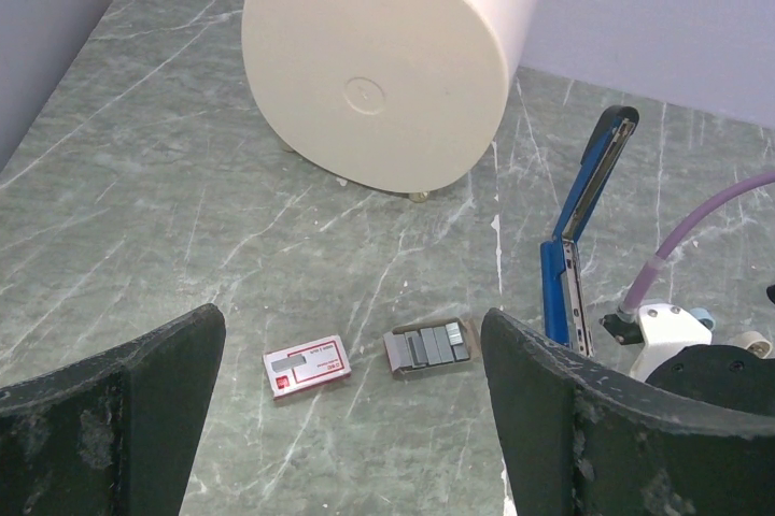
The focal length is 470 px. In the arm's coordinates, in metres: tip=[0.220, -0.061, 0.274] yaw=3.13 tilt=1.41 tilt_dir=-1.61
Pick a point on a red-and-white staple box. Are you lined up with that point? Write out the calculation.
Red-and-white staple box: at (307, 367)
Where the gripper would land if lowered straight down: (295, 441)
Error right in the image ~ 0.003 m
Error up in the image ~ 0.057 m
Image right, in the arm's axes = (cos(yaw), sin(yaw)) = (cos(3.13), sin(3.13)) = (-1.000, 0.012)
Image up, in the arm's axes = (-sin(yaw), cos(yaw)) = (-0.012, -1.000)
Move = error right * image right + error up * image up = 0.003 * (-1.000, 0.012) + 0.057 * (-0.012, -1.000) = (-0.004, -0.057) m
Goal = tip + move = (0.220, -0.061) + (-0.004, -0.057) = (0.216, -0.118) m
Length of the move = sqrt((-0.004)**2 + (-0.057)**2) = 0.057 m
Lined up (within 0.02 m)? 0.057 >= 0.02, so no
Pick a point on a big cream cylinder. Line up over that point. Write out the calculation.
Big cream cylinder: at (378, 86)
Where the gripper would land if lowered straight down: (295, 441)
Error right in the image ~ 0.034 m
Error up in the image ~ 0.252 m
Image right, in the arm's axes = (cos(yaw), sin(yaw)) = (cos(3.13), sin(3.13)) = (-1.000, 0.012)
Image up, in the arm's axes = (-sin(yaw), cos(yaw)) = (-0.012, -1.000)
Move = error right * image right + error up * image up = 0.034 * (-1.000, 0.012) + 0.252 * (-0.012, -1.000) = (-0.037, -0.252) m
Goal = tip + move = (0.220, -0.061) + (-0.037, -0.252) = (0.183, -0.313) m
Length of the move = sqrt((-0.037)**2 + (-0.252)**2) = 0.255 m
Lined up to begin with (within 0.02 m)? 0.255 >= 0.02, so no
